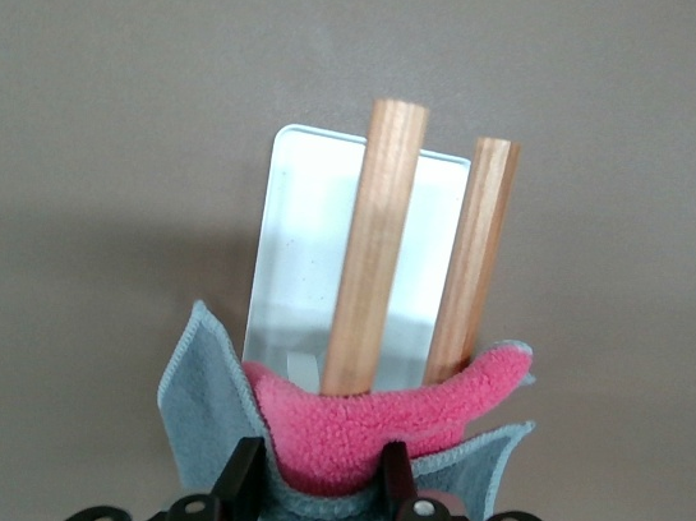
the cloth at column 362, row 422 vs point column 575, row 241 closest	The cloth at column 362, row 422
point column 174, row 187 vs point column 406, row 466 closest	Point column 406, row 466
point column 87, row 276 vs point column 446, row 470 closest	Point column 446, row 470
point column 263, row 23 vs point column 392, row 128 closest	Point column 392, row 128
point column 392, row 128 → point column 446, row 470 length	11.0cm
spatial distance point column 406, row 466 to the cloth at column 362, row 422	1.8cm
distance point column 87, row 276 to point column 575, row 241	25.8cm
